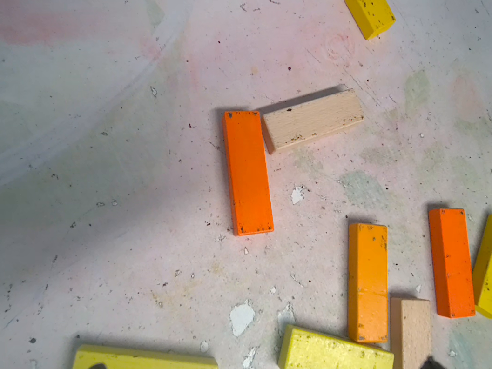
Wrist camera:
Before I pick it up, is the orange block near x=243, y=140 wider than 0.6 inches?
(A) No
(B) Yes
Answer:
B
